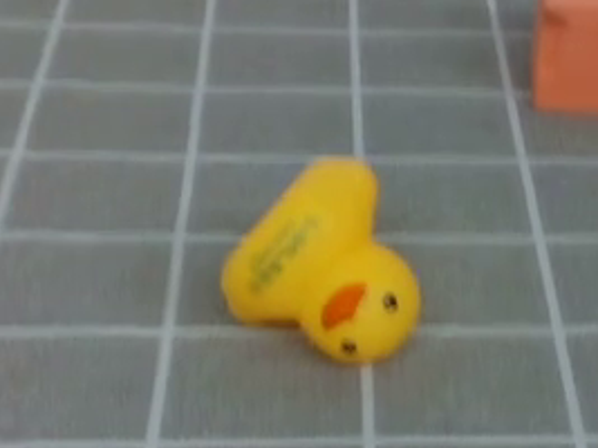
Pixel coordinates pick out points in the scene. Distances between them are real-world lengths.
Please compute the straight-line distance between the spot at (227, 332) and the spot at (424, 267). Roughly is fine. Close to 6 centimeters.
I'm trying to figure out if the spot at (424, 267) or the spot at (142, 119) is closer to the camera. Which? The spot at (424, 267) sits closer.
Is it more than 20 centimeters from the camera to the spot at (101, 305)? Yes
Which object lies further away from the lens, the spot at (43, 10) or the spot at (473, 310)? The spot at (43, 10).
Let me know the depth of the spot at (240, 319). Roughly is fine. I'd say 35 centimeters.
The spot at (473, 310) to the spot at (142, 119), how far? Roughly is fine. The distance is about 13 centimeters.
